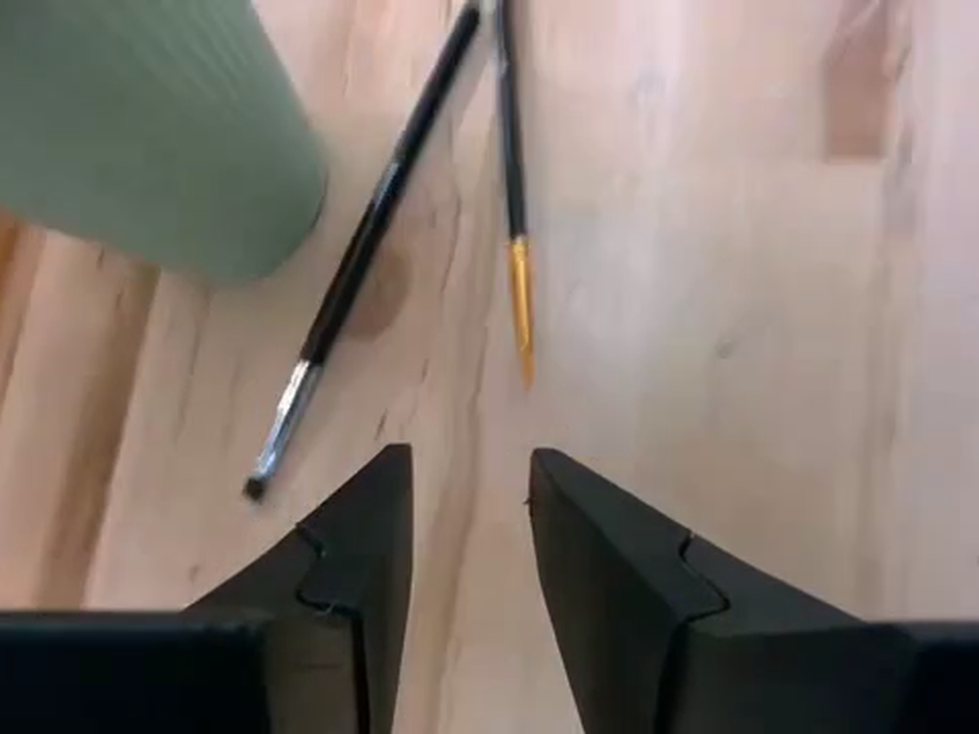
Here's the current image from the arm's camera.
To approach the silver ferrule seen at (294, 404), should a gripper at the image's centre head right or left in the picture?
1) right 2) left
2
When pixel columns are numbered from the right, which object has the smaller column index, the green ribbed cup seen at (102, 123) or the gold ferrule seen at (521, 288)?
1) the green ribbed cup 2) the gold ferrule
2
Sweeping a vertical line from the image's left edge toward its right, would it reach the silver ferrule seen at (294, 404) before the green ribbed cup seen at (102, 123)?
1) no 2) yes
1
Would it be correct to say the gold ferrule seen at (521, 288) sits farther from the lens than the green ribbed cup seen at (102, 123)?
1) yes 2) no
1
